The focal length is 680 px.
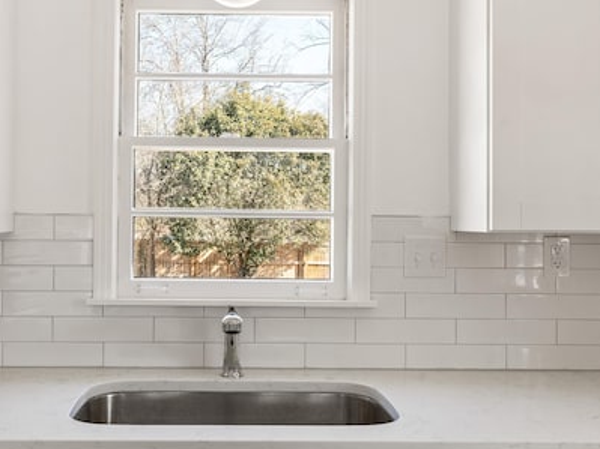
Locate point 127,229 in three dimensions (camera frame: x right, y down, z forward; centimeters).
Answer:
(-56, 1, 216)

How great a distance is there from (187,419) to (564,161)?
128 cm

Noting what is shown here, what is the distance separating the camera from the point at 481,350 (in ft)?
7.20

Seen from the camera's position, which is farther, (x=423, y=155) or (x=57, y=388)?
(x=423, y=155)

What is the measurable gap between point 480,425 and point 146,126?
1.35m

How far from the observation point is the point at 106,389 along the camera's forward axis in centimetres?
190

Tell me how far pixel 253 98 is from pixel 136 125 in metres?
0.40

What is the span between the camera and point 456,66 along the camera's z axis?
2.13 m

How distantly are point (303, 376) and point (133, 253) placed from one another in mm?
674

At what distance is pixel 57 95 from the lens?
2067 mm

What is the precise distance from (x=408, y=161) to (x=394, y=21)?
0.44 meters

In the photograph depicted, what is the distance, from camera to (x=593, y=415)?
5.55 ft

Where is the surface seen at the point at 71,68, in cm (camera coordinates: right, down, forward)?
(-72, -49, 207)

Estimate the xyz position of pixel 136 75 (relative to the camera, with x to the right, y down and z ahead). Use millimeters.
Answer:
(-538, -489, 2180)

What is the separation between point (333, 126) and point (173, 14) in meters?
0.64

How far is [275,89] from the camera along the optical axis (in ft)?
7.36

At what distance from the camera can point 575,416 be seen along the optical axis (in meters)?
1.68

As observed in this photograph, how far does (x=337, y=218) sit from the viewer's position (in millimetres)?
2232

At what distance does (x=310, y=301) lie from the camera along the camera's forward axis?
212 cm

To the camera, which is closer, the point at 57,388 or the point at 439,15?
the point at 57,388

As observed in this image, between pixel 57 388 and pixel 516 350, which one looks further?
pixel 516 350
